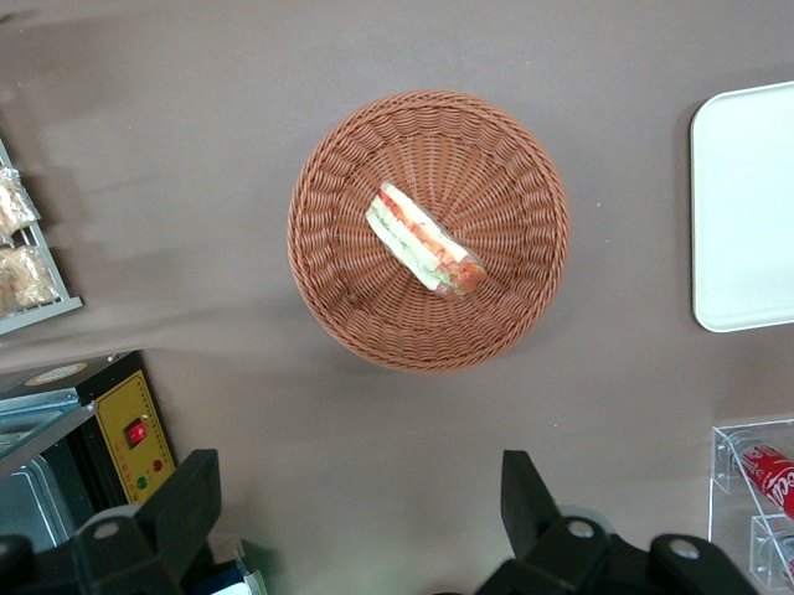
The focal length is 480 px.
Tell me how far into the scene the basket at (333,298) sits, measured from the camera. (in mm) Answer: 543
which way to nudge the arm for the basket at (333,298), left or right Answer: left
